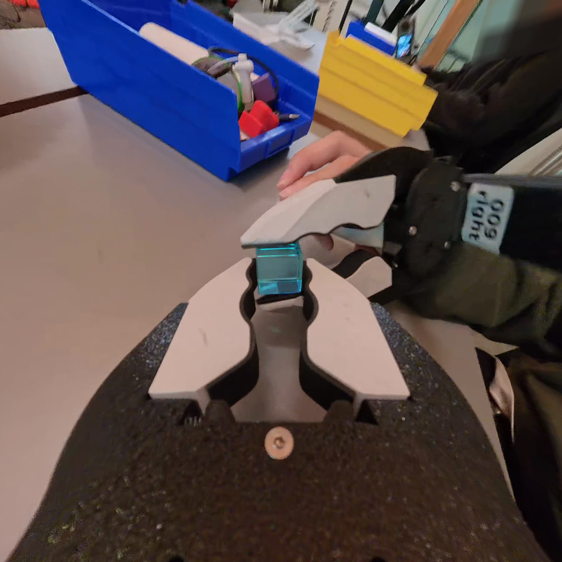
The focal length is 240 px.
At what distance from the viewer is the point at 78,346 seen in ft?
0.52

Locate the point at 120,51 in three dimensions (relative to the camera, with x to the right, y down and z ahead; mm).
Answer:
(-171, -244, 250)

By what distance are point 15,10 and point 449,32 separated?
4.05 metres

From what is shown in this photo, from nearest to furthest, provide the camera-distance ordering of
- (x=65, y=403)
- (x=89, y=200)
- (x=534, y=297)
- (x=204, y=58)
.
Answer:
(x=65, y=403) → (x=89, y=200) → (x=534, y=297) → (x=204, y=58)

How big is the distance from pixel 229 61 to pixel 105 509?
408 mm

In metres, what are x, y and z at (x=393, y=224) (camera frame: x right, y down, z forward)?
(0.074, -0.037, 0.155)

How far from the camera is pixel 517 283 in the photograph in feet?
0.89

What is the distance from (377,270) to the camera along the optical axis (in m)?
0.15

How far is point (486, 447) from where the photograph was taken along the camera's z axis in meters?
0.05

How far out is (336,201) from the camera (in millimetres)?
122

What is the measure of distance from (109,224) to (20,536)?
20.6 centimetres

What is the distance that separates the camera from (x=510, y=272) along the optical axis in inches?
10.41

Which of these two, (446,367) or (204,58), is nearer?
(446,367)

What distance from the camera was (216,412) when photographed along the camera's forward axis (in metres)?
0.06

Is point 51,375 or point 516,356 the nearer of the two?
point 51,375

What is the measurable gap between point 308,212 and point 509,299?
0.30m

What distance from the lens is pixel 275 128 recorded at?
1.062ft

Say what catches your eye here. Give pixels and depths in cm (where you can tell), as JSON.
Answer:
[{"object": "yellow bin", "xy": [374, 76], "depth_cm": 54.0}, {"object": "grey table", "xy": [91, 219], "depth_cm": 21.6}, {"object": "clear teal cube", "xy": [279, 270]}]
